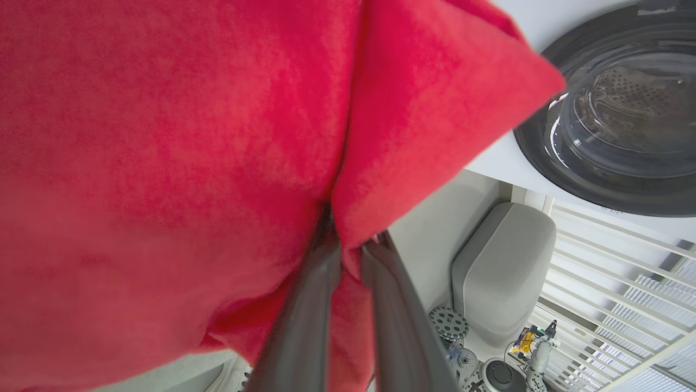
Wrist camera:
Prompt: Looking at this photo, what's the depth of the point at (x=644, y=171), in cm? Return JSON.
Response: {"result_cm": 43.3}

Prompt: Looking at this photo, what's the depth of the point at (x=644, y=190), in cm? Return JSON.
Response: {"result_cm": 43.1}

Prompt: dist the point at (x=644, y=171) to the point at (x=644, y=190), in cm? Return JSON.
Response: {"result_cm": 3.2}

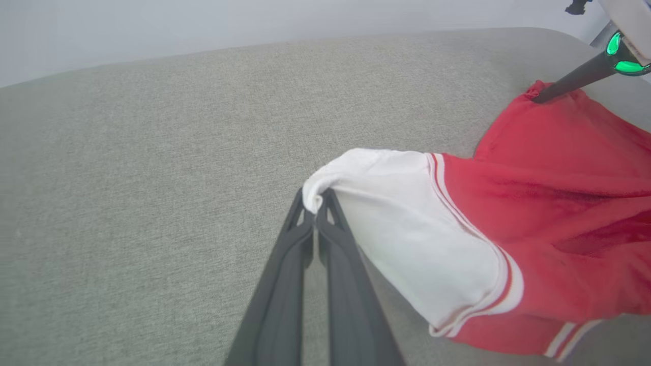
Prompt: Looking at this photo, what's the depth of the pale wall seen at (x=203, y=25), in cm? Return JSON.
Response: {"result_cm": 49.1}

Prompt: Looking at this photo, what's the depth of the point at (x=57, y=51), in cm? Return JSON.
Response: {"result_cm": 44.7}

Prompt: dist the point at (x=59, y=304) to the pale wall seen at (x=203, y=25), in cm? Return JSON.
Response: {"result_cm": 51.6}

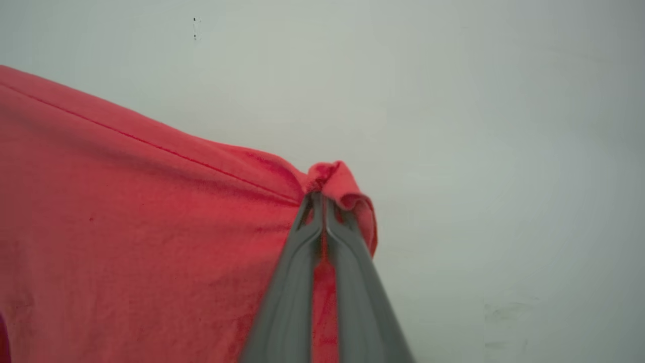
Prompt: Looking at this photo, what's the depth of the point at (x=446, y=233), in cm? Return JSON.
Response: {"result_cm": 42.2}

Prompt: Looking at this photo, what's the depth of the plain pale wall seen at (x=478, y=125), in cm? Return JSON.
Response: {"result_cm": 37.5}

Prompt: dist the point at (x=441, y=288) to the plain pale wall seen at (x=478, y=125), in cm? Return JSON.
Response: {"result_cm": 30.4}

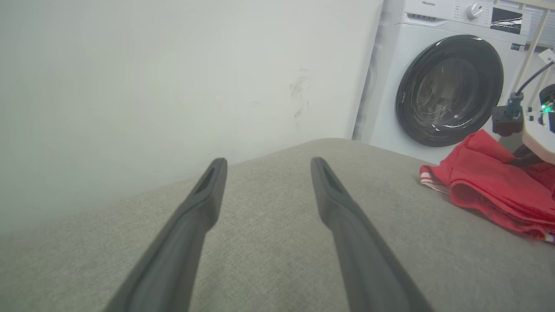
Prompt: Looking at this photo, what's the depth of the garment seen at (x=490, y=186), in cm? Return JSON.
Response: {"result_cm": 26.4}

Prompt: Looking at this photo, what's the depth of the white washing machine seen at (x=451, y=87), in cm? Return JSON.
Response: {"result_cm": 90.7}

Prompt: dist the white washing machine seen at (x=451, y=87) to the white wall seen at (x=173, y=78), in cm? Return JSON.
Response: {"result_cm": 109.4}

